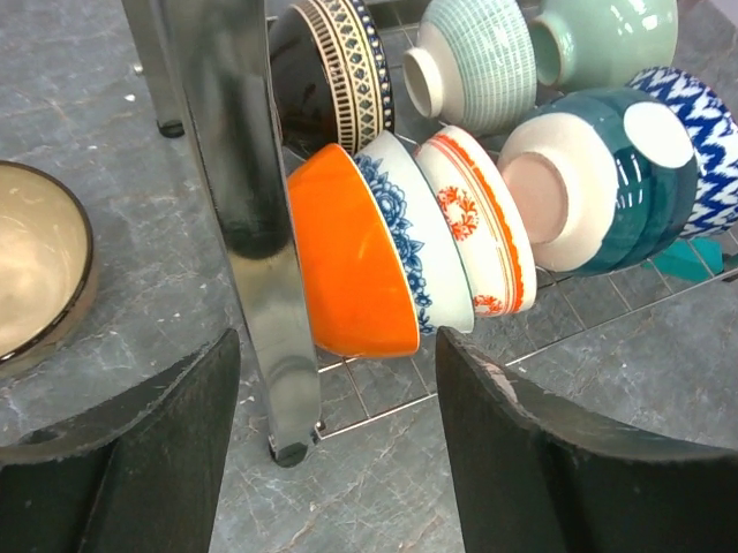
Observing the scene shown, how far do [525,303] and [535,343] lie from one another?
0.373 ft

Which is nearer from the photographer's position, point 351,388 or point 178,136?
point 351,388

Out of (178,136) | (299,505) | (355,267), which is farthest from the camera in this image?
(178,136)

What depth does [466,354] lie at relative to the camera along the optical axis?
4.55 inches

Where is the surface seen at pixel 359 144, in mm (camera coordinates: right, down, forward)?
(-6, -76, 287)

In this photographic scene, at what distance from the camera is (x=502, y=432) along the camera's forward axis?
8.5 centimetres

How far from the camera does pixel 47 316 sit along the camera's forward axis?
29.8 centimetres

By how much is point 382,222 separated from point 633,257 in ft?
0.526

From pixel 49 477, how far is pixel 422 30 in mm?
344

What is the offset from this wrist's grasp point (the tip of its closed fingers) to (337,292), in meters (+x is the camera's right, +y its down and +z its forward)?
(-0.004, -0.012, 0.071)

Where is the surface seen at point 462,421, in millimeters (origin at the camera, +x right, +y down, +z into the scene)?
(21, 32, 111)

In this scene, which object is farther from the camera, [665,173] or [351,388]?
[351,388]

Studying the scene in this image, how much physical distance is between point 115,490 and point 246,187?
7.4 centimetres

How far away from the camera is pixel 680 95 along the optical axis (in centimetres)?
29.0

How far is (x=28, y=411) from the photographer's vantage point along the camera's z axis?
28.3 centimetres

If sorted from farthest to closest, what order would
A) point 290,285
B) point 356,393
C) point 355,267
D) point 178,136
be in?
point 178,136 → point 356,393 → point 355,267 → point 290,285

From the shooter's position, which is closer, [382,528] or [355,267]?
[355,267]

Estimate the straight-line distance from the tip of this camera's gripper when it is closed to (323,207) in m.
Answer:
0.088

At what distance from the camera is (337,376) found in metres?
0.328

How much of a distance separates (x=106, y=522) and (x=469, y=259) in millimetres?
200

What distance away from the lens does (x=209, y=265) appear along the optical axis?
34.4cm

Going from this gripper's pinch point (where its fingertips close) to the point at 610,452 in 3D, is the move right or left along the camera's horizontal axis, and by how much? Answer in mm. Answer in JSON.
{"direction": "right", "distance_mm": 39}

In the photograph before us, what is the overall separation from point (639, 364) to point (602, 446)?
1.149 feet

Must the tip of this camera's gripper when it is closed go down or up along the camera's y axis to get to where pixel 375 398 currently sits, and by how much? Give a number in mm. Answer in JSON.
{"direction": "down", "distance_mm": 60}

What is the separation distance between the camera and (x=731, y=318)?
405 millimetres

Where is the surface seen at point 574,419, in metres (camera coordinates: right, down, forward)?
(0.033, 0.023, 0.083)

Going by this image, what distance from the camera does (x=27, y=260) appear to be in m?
0.304
